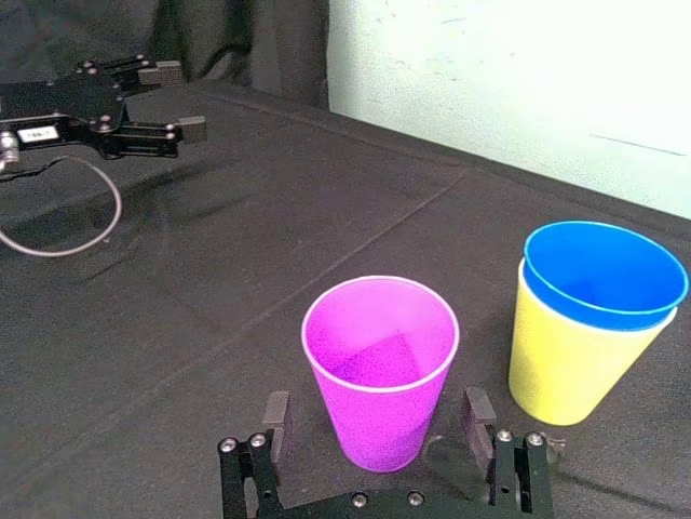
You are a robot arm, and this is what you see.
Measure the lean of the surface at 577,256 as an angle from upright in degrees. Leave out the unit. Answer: 8
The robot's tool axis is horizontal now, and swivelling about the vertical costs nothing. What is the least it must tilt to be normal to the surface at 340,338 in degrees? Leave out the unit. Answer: 5
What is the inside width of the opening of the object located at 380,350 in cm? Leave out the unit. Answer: 6.0
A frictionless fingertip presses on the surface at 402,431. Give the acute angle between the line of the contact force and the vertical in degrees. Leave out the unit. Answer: 83
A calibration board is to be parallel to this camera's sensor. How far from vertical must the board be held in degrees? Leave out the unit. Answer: 38
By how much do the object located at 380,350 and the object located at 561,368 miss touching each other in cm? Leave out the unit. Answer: 3.5
